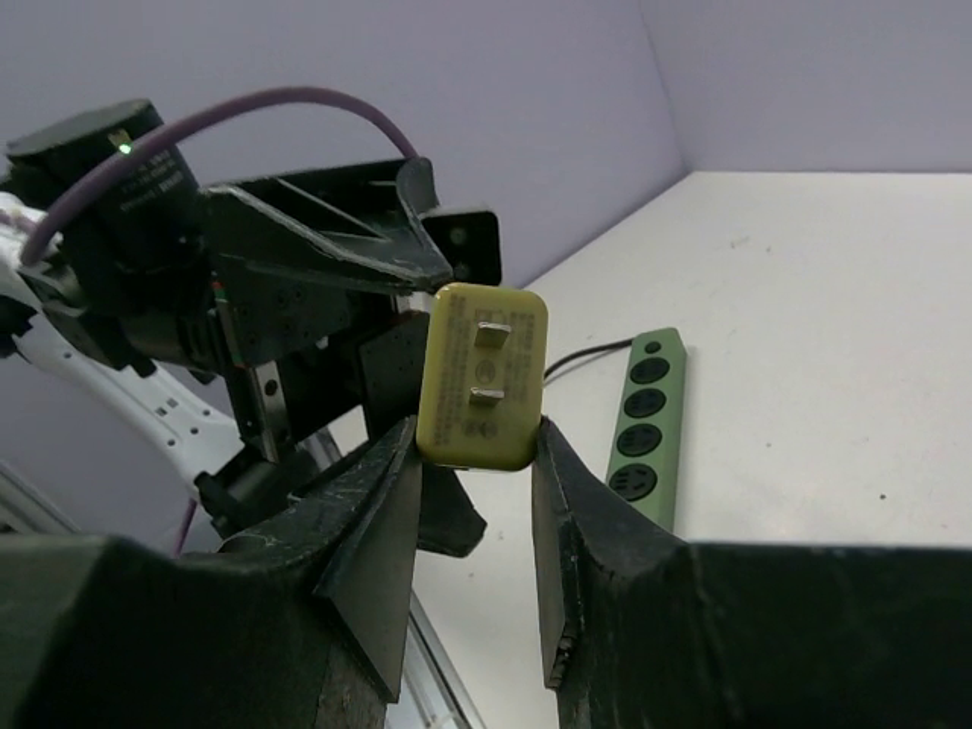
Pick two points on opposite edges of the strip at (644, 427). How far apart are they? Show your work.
Real size ≈ 5.1 cm
Endpoints: (616, 425), (680, 430)
Size in pixels = √((680 − 616)² + (430 − 425)²) = 64 px
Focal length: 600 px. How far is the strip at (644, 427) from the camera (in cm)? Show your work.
Distance from the camera = focal length × real size ÷ size in pixels = 600 × 5.1 ÷ 64 = 47.8 cm
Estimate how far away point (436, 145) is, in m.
0.789
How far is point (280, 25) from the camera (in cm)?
67.1
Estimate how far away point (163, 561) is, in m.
0.038
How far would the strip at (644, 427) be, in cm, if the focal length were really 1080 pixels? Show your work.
Distance from the camera = focal length × real size ÷ size in pixels = 1080 × 5.1 ÷ 64 = 86.1 cm
